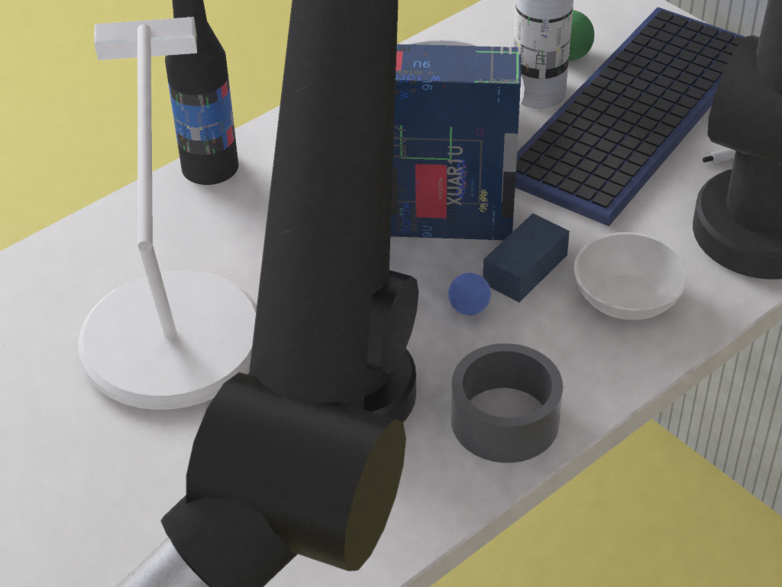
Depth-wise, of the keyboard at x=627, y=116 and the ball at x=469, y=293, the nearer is the ball.
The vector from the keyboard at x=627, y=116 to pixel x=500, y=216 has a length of 0.7 feet.
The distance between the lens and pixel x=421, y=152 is 4.5 feet.
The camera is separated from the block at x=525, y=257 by 4.5 feet.
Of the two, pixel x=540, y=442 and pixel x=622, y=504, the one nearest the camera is pixel x=540, y=442.
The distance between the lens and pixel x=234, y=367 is 4.3 feet.
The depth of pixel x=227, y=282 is 4.5 feet.
